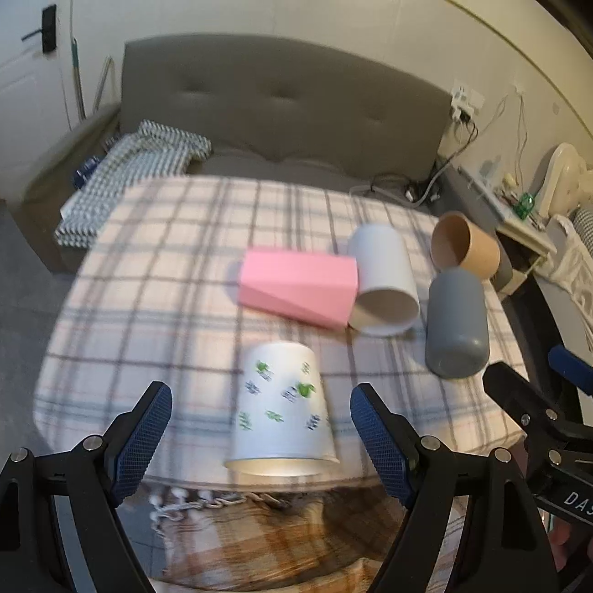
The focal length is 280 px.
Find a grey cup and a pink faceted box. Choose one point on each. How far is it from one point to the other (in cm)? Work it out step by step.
Grey cup: at (456, 346), depth: about 20.7 cm
Pink faceted box: at (312, 289), depth: about 22.1 cm
Offset in the image plane: about 14.5 cm
Depth offset = 22.1 - 20.7 = 1.4 cm
Straight-line distance = sqrt(offset in the image plane^2 + depth offset^2) = sqrt(14.5^2 + 1.4^2) = 14.6 cm
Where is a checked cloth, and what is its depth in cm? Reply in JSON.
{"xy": [150, 307], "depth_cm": 24.9}
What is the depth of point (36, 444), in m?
0.522
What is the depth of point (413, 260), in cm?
34.4
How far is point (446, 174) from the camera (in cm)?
74.4
